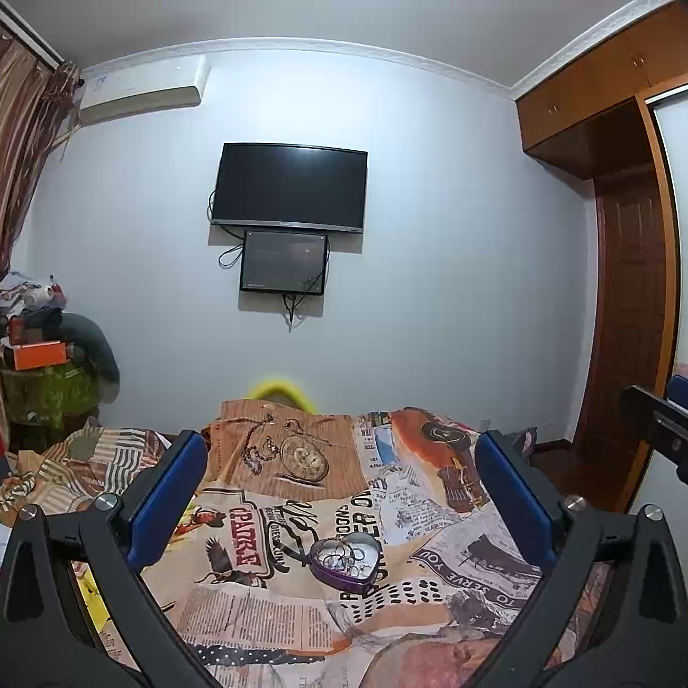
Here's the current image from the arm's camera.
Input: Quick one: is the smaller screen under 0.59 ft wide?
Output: nope
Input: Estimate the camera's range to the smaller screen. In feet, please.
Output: 5 ft
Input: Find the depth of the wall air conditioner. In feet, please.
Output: 4 ft
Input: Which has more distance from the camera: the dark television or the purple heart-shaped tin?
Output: the dark television
